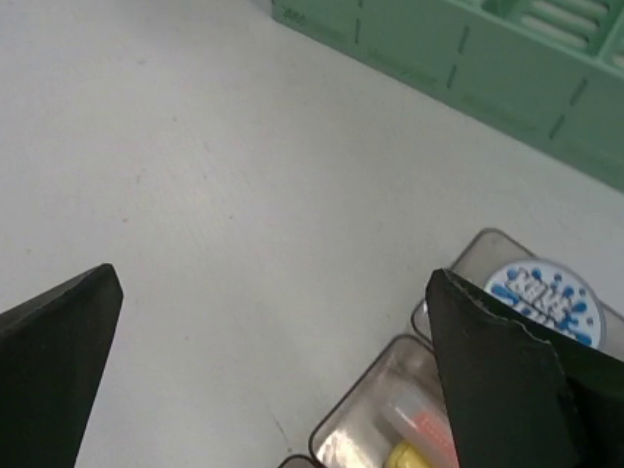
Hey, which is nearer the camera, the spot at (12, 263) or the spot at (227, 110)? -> The spot at (12, 263) sits closer.
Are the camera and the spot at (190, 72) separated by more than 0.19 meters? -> yes
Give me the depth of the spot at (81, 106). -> Looks like 0.430 meters.
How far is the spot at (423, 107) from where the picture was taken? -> It's 0.432 meters away.
